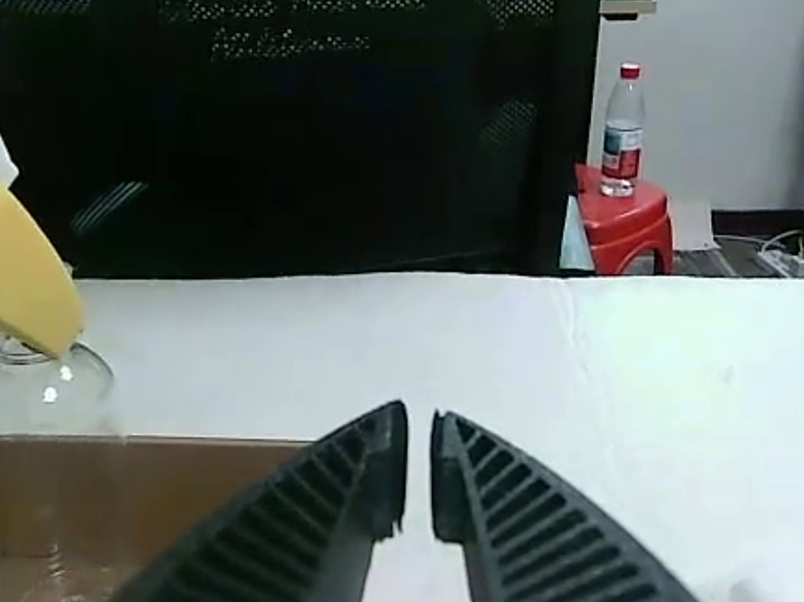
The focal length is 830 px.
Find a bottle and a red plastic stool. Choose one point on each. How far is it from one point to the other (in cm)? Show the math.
Bottle: at (625, 106), depth ≈ 138.8 cm
Red plastic stool: at (630, 226), depth ≈ 145.1 cm
Difference in the image plane ≈ 19.5 cm
Depth difference = 145.1 − 138.8 = 6.3 cm
Distance = √(difference in the image plane² + depth difference²) = √(19.5² + 6.3²) = 20.5 cm
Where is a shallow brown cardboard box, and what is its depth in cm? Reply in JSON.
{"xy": [173, 480], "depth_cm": 27.2}
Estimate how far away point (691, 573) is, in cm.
29.1
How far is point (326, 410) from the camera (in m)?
0.373
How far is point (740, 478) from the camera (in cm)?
33.5
